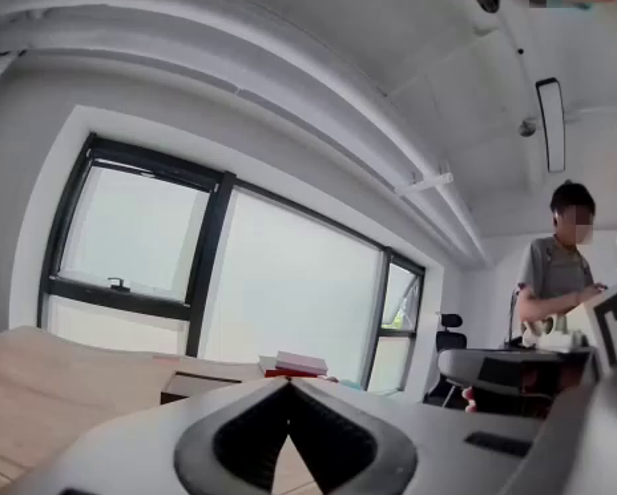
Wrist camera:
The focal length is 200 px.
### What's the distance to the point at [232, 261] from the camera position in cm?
126.5

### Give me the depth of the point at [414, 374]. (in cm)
219.7

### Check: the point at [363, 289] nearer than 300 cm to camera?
yes

